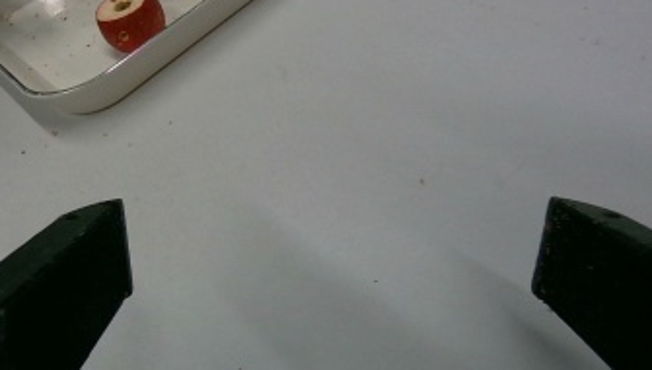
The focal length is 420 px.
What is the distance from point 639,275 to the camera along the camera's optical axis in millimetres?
69

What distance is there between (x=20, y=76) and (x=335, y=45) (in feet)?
0.526

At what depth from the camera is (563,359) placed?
0.340ft

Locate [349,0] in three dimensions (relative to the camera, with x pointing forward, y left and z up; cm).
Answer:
(20.0, -1.1, 8.7)

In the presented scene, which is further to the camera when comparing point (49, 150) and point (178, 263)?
point (49, 150)

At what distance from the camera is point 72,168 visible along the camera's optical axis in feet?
0.532

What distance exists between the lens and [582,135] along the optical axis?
0.459 feet

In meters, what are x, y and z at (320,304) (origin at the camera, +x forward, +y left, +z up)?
(0.118, 0.002, -0.033)

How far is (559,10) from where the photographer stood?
17.5 centimetres

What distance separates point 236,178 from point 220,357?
0.061 meters

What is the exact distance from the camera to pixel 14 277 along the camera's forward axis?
0.057 meters

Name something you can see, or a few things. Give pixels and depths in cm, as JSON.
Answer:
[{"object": "counter", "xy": [386, 96], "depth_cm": 16.1}]

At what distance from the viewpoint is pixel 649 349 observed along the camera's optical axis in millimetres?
69

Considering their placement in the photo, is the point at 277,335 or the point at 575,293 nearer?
the point at 575,293

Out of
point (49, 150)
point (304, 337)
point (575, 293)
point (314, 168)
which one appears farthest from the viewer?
point (49, 150)

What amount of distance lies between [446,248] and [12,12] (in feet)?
0.930

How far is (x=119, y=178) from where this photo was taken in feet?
0.510
